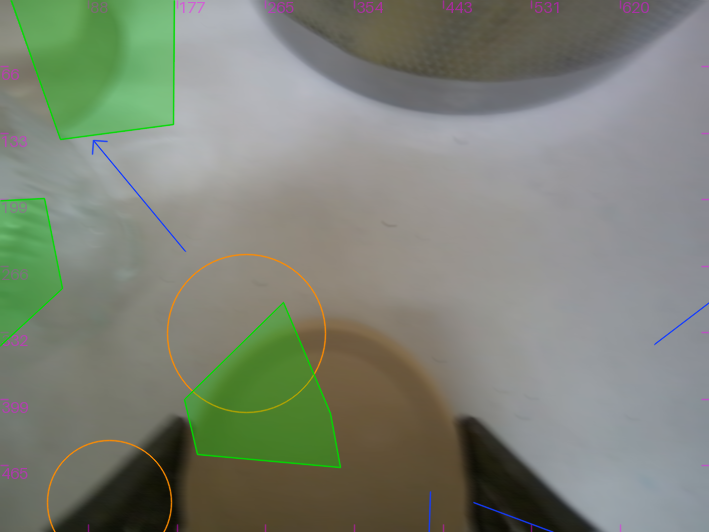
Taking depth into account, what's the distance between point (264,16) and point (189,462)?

Roughly 16.6cm

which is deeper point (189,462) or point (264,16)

Point (264,16)

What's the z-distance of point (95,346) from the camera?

Roughly 10.3cm

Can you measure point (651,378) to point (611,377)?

Roughly 1.3cm

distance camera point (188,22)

Roughly 13.3cm

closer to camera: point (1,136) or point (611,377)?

Point (1,136)

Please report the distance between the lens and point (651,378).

Roughly 11.1cm

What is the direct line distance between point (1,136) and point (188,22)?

Roughly 10.9cm

